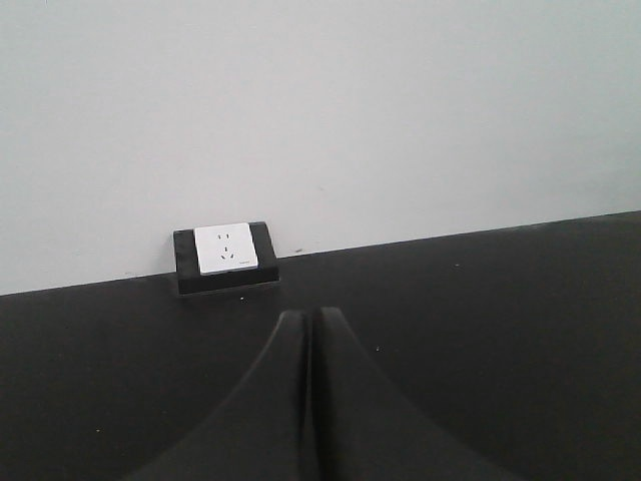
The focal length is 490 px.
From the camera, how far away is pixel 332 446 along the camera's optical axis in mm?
74

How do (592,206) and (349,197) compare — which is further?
(592,206)

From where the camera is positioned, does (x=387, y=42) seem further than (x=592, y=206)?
No

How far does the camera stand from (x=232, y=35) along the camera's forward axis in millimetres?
712

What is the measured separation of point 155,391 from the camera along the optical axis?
50.1 centimetres

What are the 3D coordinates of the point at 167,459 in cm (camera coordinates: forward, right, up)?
(6.1, -1.8, -3.0)

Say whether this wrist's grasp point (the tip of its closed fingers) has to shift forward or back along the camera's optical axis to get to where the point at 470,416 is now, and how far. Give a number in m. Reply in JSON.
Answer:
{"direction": "forward", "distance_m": 0.338}

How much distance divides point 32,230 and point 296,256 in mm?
406

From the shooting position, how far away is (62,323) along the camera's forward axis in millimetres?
641

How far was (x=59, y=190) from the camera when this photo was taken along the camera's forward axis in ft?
2.329

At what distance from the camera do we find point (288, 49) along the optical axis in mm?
742

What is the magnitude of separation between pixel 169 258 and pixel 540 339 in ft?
1.793

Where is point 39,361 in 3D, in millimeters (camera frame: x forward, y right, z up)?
(554, -305, -160)

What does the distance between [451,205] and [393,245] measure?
0.137 m

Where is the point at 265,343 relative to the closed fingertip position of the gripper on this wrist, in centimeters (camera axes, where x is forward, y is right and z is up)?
(46.8, -5.5, -11.9)

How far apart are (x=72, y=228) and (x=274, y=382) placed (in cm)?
73.8

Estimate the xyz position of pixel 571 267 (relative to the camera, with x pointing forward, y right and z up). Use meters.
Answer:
(0.785, 0.410, -0.076)

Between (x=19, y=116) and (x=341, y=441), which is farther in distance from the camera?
(x=19, y=116)

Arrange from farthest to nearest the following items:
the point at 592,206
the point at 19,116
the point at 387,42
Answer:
the point at 592,206 > the point at 387,42 > the point at 19,116

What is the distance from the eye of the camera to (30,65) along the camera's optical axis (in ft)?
2.130

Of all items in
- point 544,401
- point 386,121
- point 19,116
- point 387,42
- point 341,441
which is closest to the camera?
point 341,441

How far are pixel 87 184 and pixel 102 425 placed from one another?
1.260 feet

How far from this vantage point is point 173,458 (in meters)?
0.061

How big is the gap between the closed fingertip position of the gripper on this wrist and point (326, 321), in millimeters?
14

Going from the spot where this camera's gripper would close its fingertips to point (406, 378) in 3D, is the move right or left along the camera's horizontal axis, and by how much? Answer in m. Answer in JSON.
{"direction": "right", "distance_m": 0.099}

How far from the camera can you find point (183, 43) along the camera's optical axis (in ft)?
2.287

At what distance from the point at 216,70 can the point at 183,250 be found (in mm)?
272
